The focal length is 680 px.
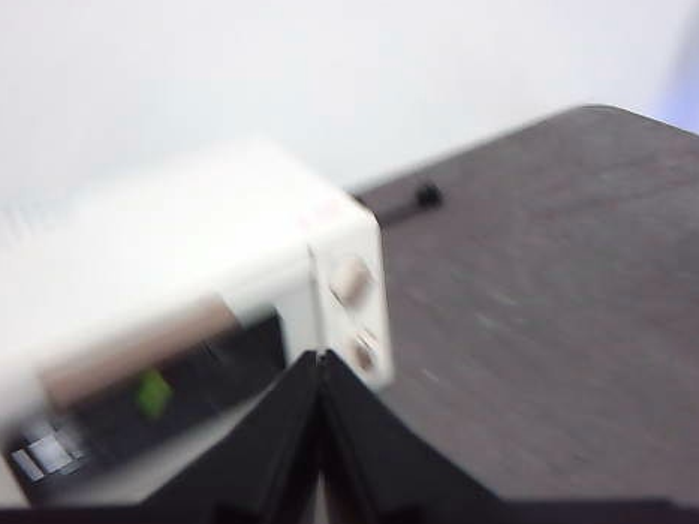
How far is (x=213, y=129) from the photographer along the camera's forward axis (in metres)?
0.859

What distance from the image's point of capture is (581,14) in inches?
44.48

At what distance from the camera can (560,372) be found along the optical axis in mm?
685

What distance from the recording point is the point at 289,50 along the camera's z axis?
86.8cm

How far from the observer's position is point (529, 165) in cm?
104.7

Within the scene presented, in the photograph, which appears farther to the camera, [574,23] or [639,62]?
[639,62]

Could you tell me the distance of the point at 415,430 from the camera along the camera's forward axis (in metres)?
0.639

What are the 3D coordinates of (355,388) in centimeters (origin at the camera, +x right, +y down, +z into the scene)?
(0.1, 2.0, 11.1)

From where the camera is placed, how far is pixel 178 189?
0.620m

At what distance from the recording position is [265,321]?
546 millimetres

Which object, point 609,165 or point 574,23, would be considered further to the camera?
point 574,23

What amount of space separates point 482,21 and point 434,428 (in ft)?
2.143

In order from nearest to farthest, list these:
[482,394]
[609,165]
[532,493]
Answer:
[532,493] → [482,394] → [609,165]

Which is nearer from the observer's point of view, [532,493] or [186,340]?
[186,340]

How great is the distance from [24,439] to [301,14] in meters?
0.607

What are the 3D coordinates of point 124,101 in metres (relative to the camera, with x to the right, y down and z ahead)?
(-0.263, -0.189, 0.781)

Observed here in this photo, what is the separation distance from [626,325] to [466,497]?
2.324 feet

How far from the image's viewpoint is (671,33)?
1283 millimetres

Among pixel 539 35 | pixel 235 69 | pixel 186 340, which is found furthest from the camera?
pixel 539 35

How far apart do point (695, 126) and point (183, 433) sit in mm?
1329

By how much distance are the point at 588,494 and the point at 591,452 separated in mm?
43

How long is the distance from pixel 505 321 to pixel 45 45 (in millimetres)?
578

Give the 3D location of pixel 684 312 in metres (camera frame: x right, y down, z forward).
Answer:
(0.354, 0.052, 0.742)
